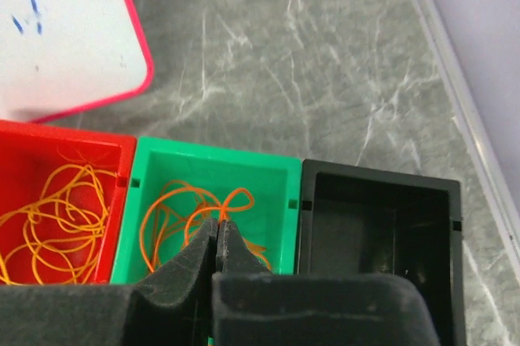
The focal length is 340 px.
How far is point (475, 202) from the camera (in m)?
0.335
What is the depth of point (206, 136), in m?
0.335
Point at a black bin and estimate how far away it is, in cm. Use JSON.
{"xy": [379, 225], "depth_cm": 31.8}
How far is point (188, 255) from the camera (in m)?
0.100
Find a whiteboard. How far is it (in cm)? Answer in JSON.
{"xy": [7, 59], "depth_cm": 25.7}
